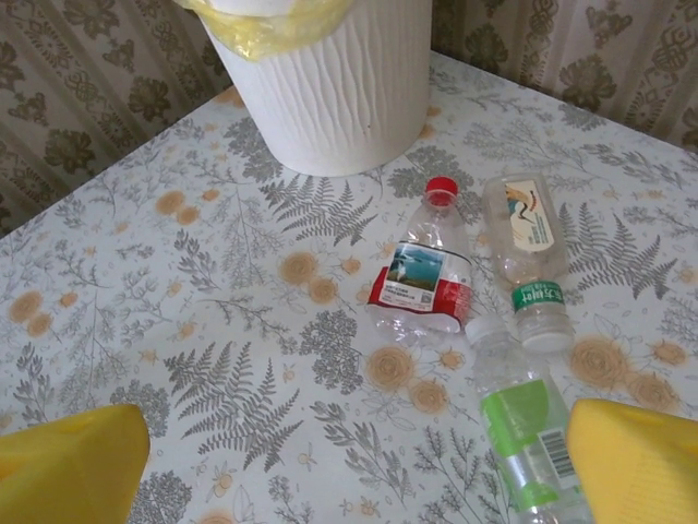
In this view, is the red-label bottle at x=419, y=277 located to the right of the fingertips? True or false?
True
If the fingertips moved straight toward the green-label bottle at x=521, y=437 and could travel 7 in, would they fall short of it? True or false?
True
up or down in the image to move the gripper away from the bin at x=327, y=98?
down
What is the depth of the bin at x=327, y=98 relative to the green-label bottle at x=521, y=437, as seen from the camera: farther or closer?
farther
